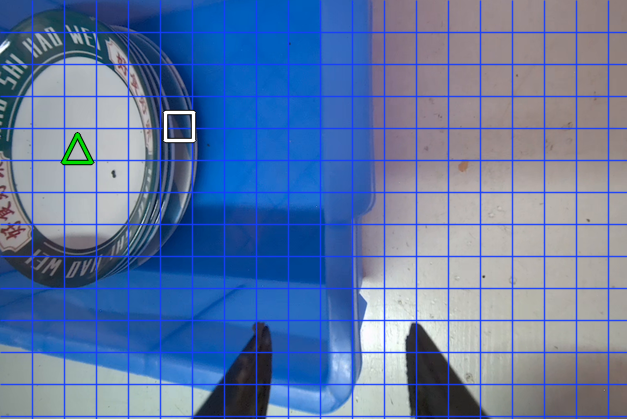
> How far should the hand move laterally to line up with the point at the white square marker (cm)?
left 11.9
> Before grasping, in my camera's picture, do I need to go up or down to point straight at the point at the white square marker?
up
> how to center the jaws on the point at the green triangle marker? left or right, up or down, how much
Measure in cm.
left 21.6; up 0.4
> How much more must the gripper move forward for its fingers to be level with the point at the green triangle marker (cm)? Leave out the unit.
16.0
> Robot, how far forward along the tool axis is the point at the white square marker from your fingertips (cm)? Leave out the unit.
14.7
